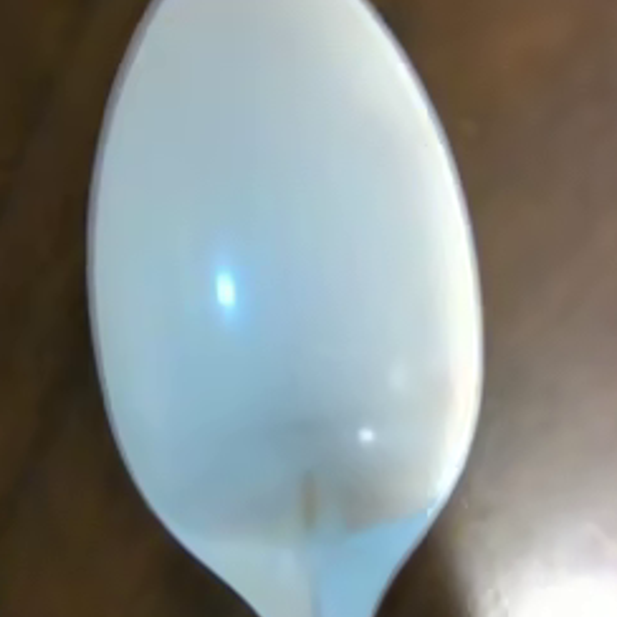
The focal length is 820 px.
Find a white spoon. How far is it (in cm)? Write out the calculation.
Location: (284, 281)
Edge pixels: (117, 437), (469, 437)
Size in pixels = 469 - 117 = 352 px
Physical size: about 3.4 cm
Distance from the camera = focal length * physical size / size in pixels = 820 * 3.4 / 352 = 7.9 cm
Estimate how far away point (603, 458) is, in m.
0.085
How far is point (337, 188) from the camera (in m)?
0.072
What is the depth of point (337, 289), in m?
0.073
